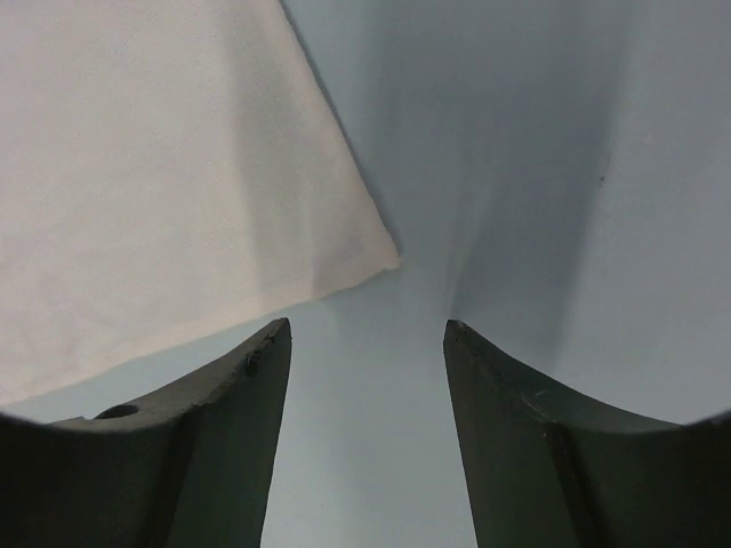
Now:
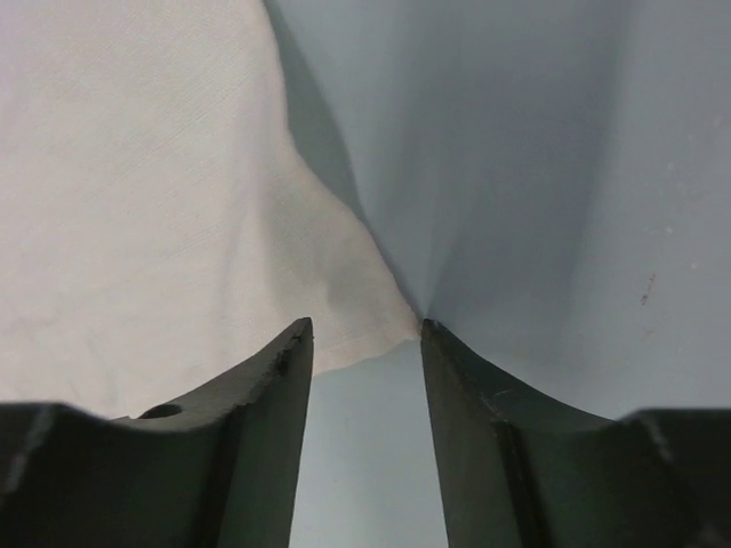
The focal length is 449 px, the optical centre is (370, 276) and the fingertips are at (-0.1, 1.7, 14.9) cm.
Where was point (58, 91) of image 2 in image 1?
out of view
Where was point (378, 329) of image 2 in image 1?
[357, 257]
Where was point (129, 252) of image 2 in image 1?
[83, 180]
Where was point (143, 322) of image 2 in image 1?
[101, 259]
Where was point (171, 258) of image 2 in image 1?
[130, 183]
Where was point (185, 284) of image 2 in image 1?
[147, 212]
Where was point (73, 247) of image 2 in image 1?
[23, 179]
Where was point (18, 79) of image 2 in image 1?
out of view
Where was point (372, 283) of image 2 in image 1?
[353, 209]
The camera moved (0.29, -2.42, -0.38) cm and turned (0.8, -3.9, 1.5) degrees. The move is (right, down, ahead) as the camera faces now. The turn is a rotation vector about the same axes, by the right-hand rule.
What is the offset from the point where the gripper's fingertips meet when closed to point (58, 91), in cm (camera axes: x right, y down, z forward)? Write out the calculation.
In image 1: out of view, so can't triangulate
Depth ≈ 18.3 cm
Right of the camera ≈ -12.9 cm
Down from the camera ≈ -7.7 cm
Offset = (right, down, depth) - fingertips = (-12.9, -7.7, 18.3) - (-0.1, 1.7, 14.9) = (-12.8, -9.4, 3.4) cm
Is that point where the fingertips would close? no
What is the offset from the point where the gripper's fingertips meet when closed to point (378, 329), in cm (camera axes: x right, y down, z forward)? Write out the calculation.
In image 1: (357, 257)
Lens distortion: small
Corrected for the turn = (357, 257) rotated by (-0.8, 3.9, -1.5) degrees = (387, 263)
Shift in y = 263 - 329 = -66 px
Pixels from centre = 263 - 276 = -13 px
Depth = (focal length · move down - pixels from centre · move ahead) / shift = (449 · (-2.42) - (-13) · (-0.38)) / (-66) = (-1086.58 - 4.94) / (-66) = -1091.52 / (-66) = 16.5 cm
Right of the camera = (x - centre x) · depth / focal length = (378 - 370) · 16.5 / 449 = 0.3 cm
Down from the camera = (y - centre y) · depth / focal length = (329 - 276) · 16.5 / 449 = 1.9 cm
Offset = (right, down, depth) - fingertips = (0.3, 1.9, 16.5) - (-0.1, 1.7, 14.9) = (0.4, 0.2, 1.6) cm
Is that point where the fingertips would close? maybe
